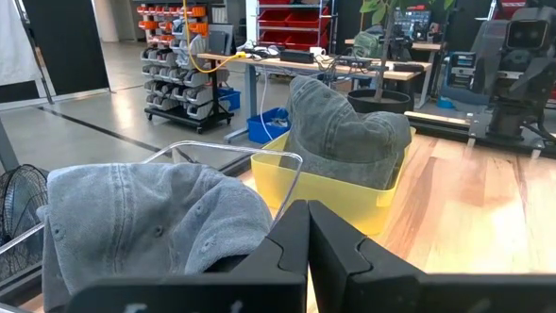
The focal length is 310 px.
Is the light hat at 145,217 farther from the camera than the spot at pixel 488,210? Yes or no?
No
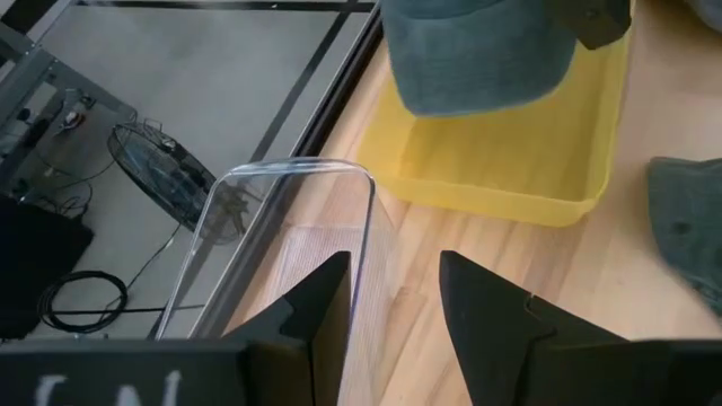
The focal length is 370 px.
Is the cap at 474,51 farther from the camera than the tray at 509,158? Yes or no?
No
